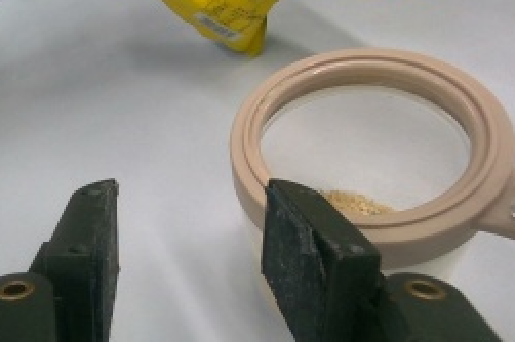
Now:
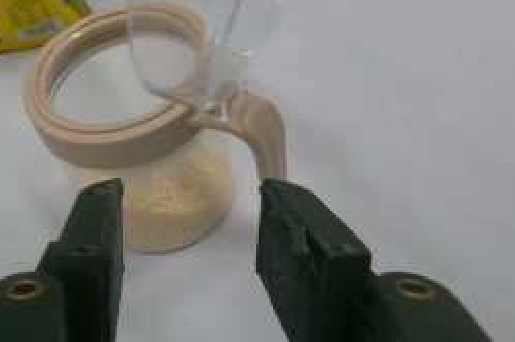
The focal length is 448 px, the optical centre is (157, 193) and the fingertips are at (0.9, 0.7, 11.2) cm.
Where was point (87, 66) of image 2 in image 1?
[316, 106]
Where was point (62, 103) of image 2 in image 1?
[269, 143]
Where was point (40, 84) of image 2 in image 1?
[255, 121]
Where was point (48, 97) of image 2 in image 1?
[258, 136]
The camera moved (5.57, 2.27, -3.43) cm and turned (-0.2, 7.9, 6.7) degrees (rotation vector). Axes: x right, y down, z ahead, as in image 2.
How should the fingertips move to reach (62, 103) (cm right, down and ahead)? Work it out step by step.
Match in image 1: (269, 143)
Lens distortion: small
Corrected for the turn = (269, 143) rotated by (0.2, -7.9, -6.7) degrees = (199, 134)
Disparity in x = 199 − 62 = 137 px
Pixels from centre = 199 − 157 = 42 px
Depth = (focal length × move right − pixels from centre × move ahead) ÷ disparity = (448 × 5.57 − 42 × (-3.43)) ÷ 137 = (2495.36 − (-144.06)) ÷ 137 = 2639.42 ÷ 137 = 19.3 cm
Right of the camera = (x − centre x) × depth ÷ focal length = (62 − 157) × 19.3 ÷ 448 = -4.1 cm
Down from the camera = (y − centre y) × depth ÷ focal length = (103 − 193) × 19.3 ÷ 448 = -3.9 cm
Offset = (right, down, depth) − fingertips = (-4.1, -3.9, 19.3) − (0.9, 0.7, 11.2) = (-5.0, -4.6, 8.1) cm
Is that point where the fingertips would close? no
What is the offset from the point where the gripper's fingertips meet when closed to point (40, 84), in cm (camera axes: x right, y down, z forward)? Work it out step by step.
Match in image 1: (255, 121)
Lens distortion: small
Corrected for the turn = (255, 121) rotated by (0.2, -7.9, -6.7) degrees = (183, 114)
Disparity in x = 183 − 40 = 143 px
Pixels from centre = 183 − 157 = 26 px
Depth = (focal length × move right − pixels from centre × move ahead) ÷ disparity = (448 × 5.57 − 26 × (-3.43)) ÷ 143 = (2495.36 − (-89.18)) ÷ 143 = 2584.54 ÷ 143 = 18.1 cm
Right of the camera = (x − centre x) × depth ÷ focal length = (40 − 157) × 18.1 ÷ 448 = -4.7 cm
Down from the camera = (y − centre y) × depth ÷ focal length = (84 − 193) × 18.1 ÷ 448 = -4.4 cm
Offset = (right, down, depth) − fingertips = (-4.7, -4.4, 18.1) − (0.9, 0.7, 11.2) = (-5.6, -5.1, 6.9) cm
Is that point where the fingertips would close? no
